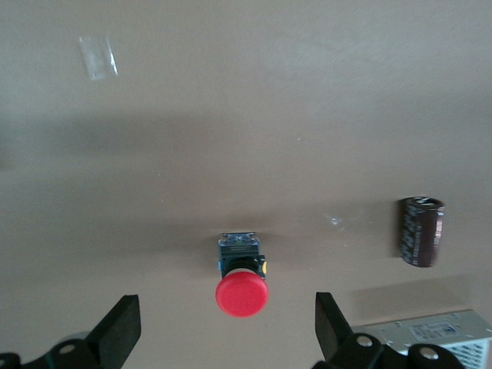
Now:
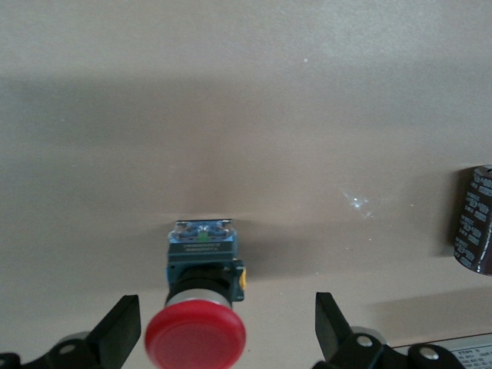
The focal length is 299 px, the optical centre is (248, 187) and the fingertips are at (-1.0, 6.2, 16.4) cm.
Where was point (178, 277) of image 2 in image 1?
[228, 265]
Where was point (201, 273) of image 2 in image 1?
[242, 261]
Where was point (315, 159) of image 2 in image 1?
[306, 194]
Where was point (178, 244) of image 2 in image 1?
[225, 246]
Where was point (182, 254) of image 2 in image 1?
[229, 252]
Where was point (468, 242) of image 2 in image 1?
[407, 246]
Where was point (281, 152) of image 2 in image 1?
[284, 189]
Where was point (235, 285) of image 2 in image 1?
[260, 270]
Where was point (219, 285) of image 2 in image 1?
[252, 267]
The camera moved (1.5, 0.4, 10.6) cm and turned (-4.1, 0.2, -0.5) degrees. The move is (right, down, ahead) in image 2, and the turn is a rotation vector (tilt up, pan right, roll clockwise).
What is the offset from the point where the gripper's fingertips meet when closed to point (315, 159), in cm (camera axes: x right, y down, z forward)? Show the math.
Same point in image 1: (306, 194)
Lens distortion: small, but the point shifts too little to triangulate reliably
Depth ≈ 16.8 cm
Right of the camera = (x − centre x) × depth ÷ focal length = (315 − 248) × 16.8 ÷ 299 = 3.8 cm
Down from the camera = (y − centre y) × depth ÷ focal length = (159 − 187) × 16.8 ÷ 299 = -1.6 cm
From the fingertips = (right, down, depth) − fingertips = (3.8, -1.6, 16.8) − (-1.0, 6.2, 16.4) = (4.8, -7.8, 0.4) cm
If I closed now, would that point be between the fingertips? no
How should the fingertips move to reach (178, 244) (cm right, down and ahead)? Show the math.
Same point in image 1: (225, 246)
Lens distortion: small
Corrected for the turn = (225, 246) rotated by (4.1, -0.2, 0.5) degrees = (224, 224)
Shift in x = 224 − 178 = 46 px
Pixels from centre = 224 − 248 = -24 px
Depth = (focal length × move right − pixels from centre × move ahead) ÷ shift = (299 × 1.5 − (-24) × 10.6) ÷ 46 = (448.5 − (-254.4)) ÷ 46 = 702.9 ÷ 46 = 15.3 cm
Right of the camera = (x − centre x) × depth ÷ focal length = (178 − 248) × 15.3 ÷ 299 = -3.6 cm
Down from the camera = (y − centre y) × depth ÷ focal length = (244 − 187) × 15.3 ÷ 299 = 2.9 cm
From the fingertips = (right, down, depth) − fingertips = (-3.6, 2.9, 15.3) − (-1.0, 6.2, 16.4) = (-2.6, -3.3, -1.1) cm
If I closed now, would that point be between the fingertips? no
